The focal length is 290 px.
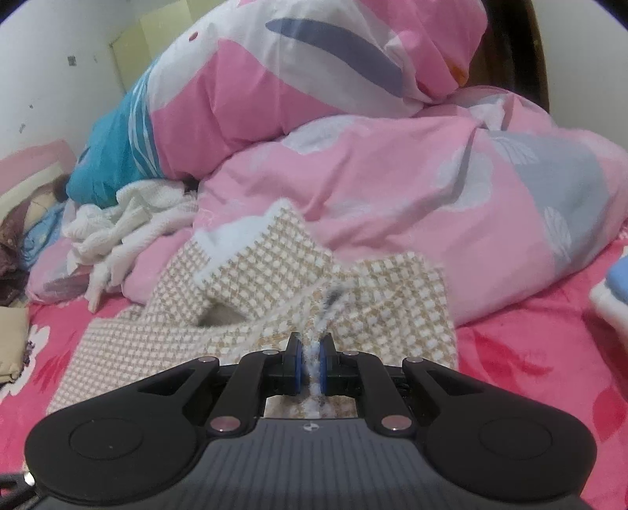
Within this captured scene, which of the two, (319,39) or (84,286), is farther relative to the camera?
(84,286)

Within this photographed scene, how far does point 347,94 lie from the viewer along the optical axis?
0.361 metres

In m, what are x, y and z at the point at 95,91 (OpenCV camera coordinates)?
(-1.404, -1.158, 1.232)

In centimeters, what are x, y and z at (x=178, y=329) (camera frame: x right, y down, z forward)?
(-14.7, 6.4, 29.4)

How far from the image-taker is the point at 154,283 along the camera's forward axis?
0.372 m

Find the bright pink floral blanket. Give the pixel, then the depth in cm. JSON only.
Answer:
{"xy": [529, 365], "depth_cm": 18.8}

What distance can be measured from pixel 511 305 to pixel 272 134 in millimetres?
398

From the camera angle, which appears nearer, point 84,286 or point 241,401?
point 241,401

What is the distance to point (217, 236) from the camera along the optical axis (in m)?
0.347

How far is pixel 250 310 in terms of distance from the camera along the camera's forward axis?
11.01 inches

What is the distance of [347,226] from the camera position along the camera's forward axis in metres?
0.296

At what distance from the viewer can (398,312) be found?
23.1cm

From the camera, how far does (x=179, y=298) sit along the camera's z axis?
0.317m

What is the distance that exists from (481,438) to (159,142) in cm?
60.3

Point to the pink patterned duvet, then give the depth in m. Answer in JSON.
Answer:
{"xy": [392, 188], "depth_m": 0.309}

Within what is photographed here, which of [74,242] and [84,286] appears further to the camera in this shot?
[84,286]

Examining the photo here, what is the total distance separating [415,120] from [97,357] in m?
0.494

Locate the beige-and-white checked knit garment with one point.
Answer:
[251,314]

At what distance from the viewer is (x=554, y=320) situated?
0.207 meters

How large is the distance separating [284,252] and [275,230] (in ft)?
0.097
